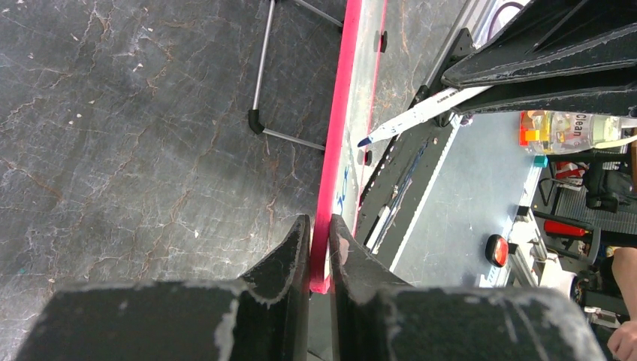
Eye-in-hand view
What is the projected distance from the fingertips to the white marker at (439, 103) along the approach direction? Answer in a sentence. The fingertips would come level with the white marker at (439, 103) after a forward move of 0.058m.
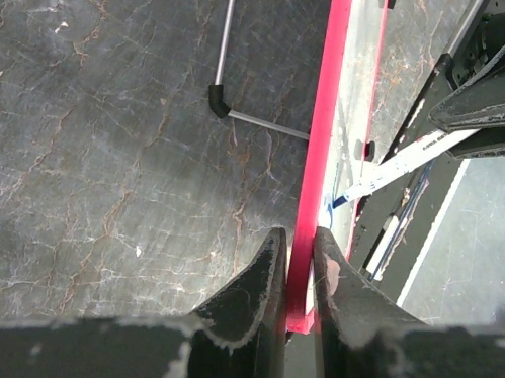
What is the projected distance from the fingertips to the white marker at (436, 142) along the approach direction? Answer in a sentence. The fingertips would come level with the white marker at (436, 142) after a forward move of 0.049m.
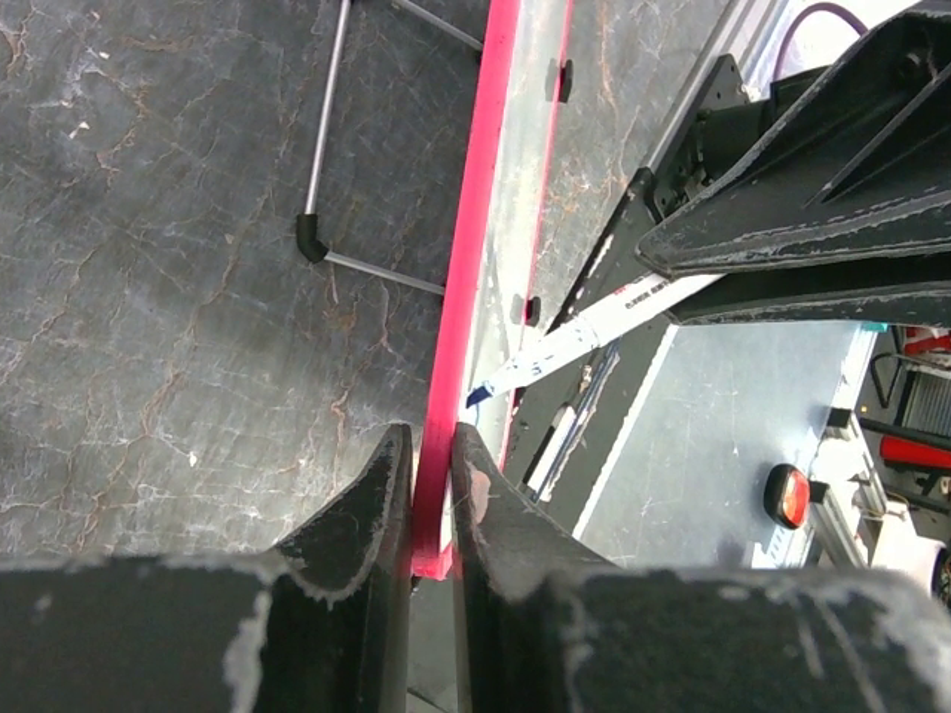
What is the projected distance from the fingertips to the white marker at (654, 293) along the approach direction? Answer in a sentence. The fingertips would come level with the white marker at (654, 293) after a forward move of 0.027m.
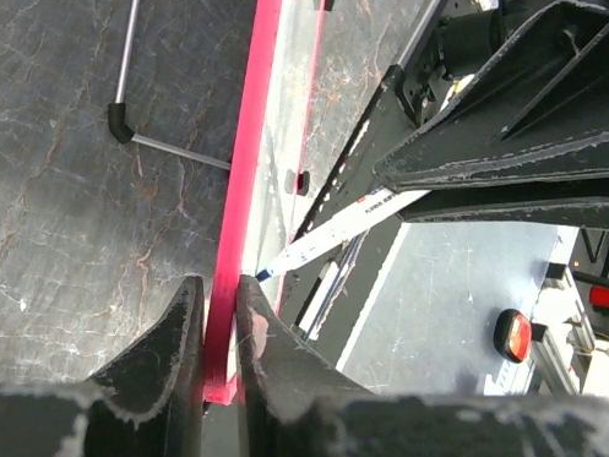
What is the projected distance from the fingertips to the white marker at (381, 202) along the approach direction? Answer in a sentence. The fingertips would come level with the white marker at (381, 202) after a forward move of 0.036m.
